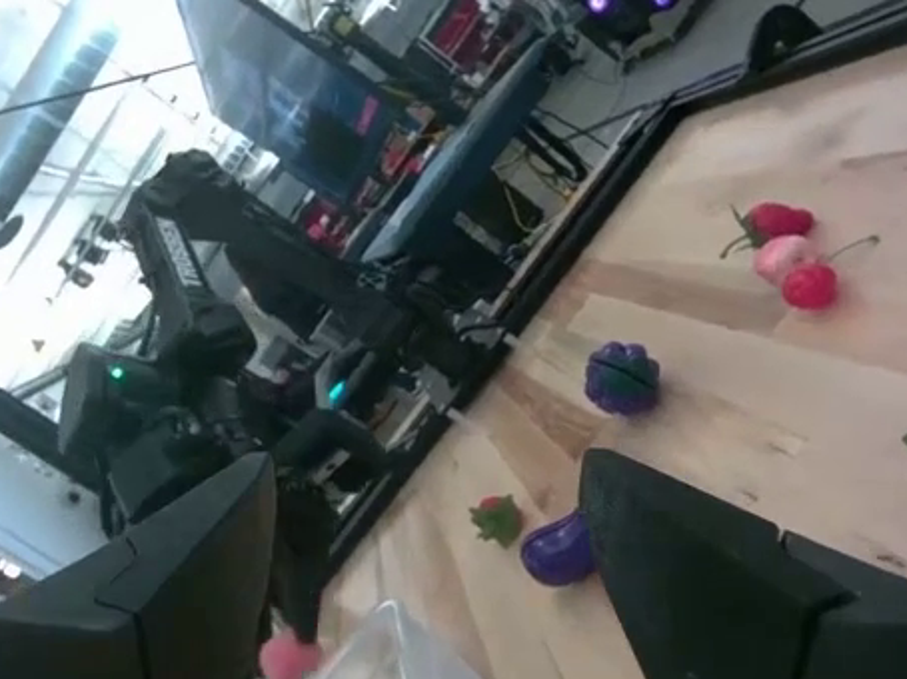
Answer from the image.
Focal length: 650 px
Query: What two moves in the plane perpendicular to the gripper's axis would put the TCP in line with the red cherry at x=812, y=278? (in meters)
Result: right 0.225 m, down 0.023 m
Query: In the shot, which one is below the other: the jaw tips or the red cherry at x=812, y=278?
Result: the jaw tips
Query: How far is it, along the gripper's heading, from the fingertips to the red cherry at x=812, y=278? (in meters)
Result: about 0.242 m
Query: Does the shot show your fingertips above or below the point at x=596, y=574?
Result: above
